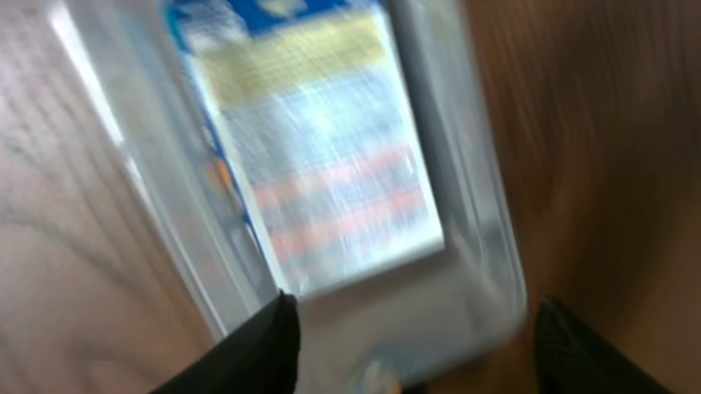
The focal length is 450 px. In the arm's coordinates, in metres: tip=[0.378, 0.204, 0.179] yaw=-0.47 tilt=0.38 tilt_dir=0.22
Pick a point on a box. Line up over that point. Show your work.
Box: pixel (318, 127)
Spot straight below the gripper: (333, 177)
Error right in the picture ≈ -0.006 m
Error up in the picture ≈ 0.028 m
Picture right, in the arm's axes = (cos(yaw), sin(yaw)) = (cos(-0.47), sin(-0.47)) = (0.892, -0.453)
Picture up, in the arm's axes = (-sin(yaw), cos(yaw)) = (0.453, 0.892)
Move = error right × picture right + error up × picture up = -0.006 × (0.892, -0.453) + 0.028 × (0.453, 0.892) = (0.007, 0.028) m
Goal = tip + move = (0.378, 0.204) + (0.007, 0.028) = (0.385, 0.232) m
Distance to move = √(0.007² + 0.028²) = 0.029 m
Lined up before moving (within 0.02 m)? 0.029 ≥ 0.02, so no
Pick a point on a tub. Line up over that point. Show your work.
Tub: pixel (483, 244)
Spot straight below the gripper: (333, 177)
Error right in the picture ≈ 0.106 m
Error up in the picture ≈ -0.061 m
Picture right, in the arm's axes = (cos(yaw), sin(yaw)) = (cos(-0.47), sin(-0.47)) = (0.892, -0.453)
Picture up, in the arm's axes = (-sin(yaw), cos(yaw)) = (0.453, 0.892)
Move = error right × picture right + error up × picture up = 0.106 × (0.892, -0.453) + (-0.061) × (0.453, 0.892) = (0.067, -0.102) m
Goal = tip + move = (0.378, 0.204) + (0.067, -0.102) = (0.445, 0.102) m
Distance to move = √(0.067² + (-0.102)²) = 0.122 m
Lined up before moving (within 0.02 m)? 0.122 ≥ 0.02, so no
